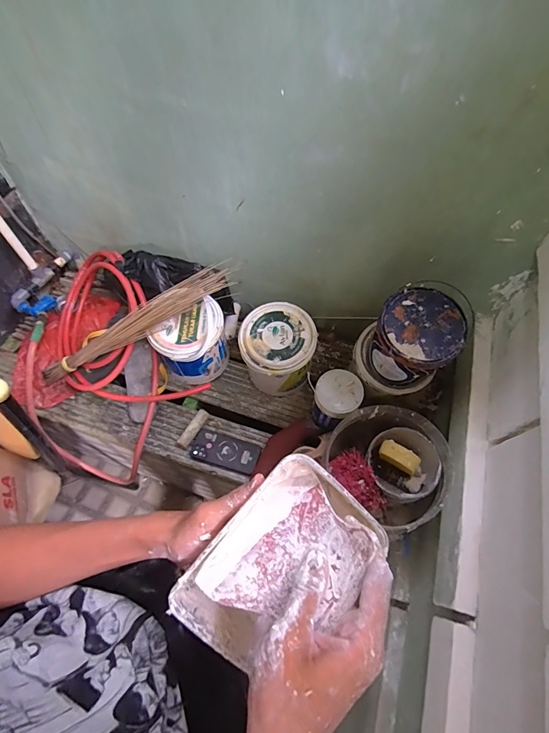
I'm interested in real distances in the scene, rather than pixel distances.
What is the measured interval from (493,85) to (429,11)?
124 millimetres

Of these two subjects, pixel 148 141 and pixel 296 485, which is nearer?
pixel 296 485

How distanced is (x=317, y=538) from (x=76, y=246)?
1129 mm

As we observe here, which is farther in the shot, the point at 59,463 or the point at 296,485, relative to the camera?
the point at 59,463

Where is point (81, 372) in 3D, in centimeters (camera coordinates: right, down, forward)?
(-53.1, 1.7, 102.6)

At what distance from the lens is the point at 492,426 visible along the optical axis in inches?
27.33

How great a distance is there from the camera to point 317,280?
2.954 ft

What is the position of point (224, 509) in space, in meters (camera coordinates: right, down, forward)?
(-0.043, 0.121, 0.316)

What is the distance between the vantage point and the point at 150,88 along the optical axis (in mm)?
659

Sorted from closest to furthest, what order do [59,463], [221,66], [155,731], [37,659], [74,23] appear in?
1. [155,731]
2. [37,659]
3. [221,66]
4. [74,23]
5. [59,463]

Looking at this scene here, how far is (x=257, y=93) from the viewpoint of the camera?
0.593 meters

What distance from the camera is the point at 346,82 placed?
1.760ft

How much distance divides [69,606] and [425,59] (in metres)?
0.757

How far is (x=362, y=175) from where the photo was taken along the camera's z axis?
65.2 centimetres

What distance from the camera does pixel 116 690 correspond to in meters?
0.299

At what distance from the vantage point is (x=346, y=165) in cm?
64.8

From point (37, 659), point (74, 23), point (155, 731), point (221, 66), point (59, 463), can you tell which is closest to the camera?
point (155, 731)

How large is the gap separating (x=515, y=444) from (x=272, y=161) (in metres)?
0.643

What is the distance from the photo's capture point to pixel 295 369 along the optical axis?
862 millimetres

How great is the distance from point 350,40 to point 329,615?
646 mm

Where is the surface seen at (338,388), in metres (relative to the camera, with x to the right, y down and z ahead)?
(0.149, 0.051, 0.867)

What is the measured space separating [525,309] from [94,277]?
1.118 m

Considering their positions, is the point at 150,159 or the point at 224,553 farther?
the point at 150,159
